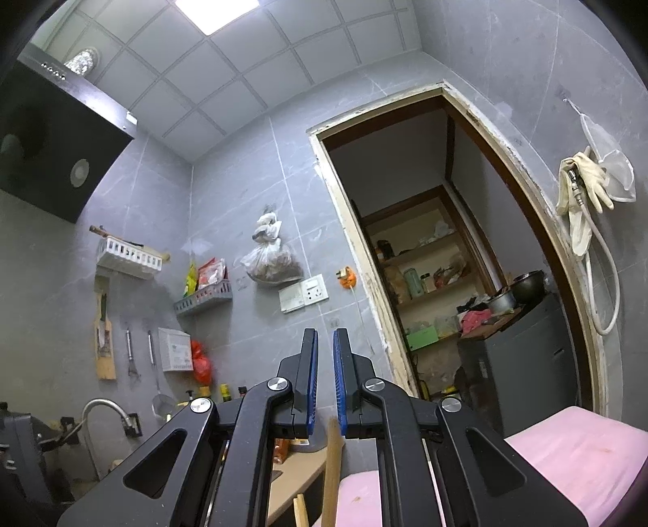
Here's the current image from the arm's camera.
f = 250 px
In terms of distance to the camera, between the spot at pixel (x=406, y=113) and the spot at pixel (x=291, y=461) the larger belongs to the spot at pixel (x=406, y=113).
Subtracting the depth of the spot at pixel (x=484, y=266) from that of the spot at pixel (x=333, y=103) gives -62 cm.
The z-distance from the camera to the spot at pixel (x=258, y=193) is 104 cm.
